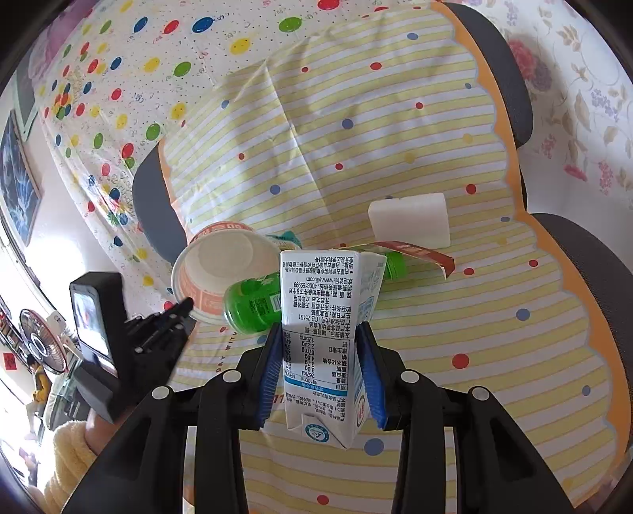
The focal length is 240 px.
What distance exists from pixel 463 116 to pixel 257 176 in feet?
0.999

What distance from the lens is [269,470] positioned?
0.529 ft

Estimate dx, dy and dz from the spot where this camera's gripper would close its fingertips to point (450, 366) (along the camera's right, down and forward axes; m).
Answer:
(0.110, 0.046, 0.044)

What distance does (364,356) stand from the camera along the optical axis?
0.315 feet

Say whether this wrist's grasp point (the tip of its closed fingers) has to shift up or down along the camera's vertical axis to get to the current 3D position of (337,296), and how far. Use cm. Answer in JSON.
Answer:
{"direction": "up", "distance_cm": 2.5}

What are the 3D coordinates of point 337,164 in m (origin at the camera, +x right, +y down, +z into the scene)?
(0.025, -0.143, 0.309)

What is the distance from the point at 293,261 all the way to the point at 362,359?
2.11 inches

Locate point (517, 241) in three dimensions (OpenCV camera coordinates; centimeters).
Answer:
(25.0, -3.5, 23.0)

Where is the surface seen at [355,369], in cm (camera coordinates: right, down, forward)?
(1.7, 4.7, 10.7)

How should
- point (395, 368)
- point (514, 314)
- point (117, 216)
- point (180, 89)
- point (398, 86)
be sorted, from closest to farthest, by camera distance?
point (395, 368) < point (514, 314) < point (398, 86) < point (180, 89) < point (117, 216)

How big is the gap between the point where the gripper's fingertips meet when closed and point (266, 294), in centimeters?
14.3

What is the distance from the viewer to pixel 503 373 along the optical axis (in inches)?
5.56

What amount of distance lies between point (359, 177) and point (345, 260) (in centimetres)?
24.9

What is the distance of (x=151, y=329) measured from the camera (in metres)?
0.222

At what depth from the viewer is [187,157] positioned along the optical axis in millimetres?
356

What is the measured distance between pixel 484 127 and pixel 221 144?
382 mm

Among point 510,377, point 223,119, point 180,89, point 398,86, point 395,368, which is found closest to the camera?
point 395,368

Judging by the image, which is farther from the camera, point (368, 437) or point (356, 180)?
point (356, 180)

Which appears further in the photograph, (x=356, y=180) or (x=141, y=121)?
(x=141, y=121)

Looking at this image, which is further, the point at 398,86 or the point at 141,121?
the point at 141,121

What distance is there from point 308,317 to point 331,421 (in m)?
0.061

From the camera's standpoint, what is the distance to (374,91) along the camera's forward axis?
0.825 ft

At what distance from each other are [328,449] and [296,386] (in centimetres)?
9.3

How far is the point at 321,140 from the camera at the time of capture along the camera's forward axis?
0.294m

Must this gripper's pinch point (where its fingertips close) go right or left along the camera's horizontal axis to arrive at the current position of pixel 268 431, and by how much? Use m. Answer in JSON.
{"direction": "left", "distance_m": 0.049}

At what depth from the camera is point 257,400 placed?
0.068 m

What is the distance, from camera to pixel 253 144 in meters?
0.306
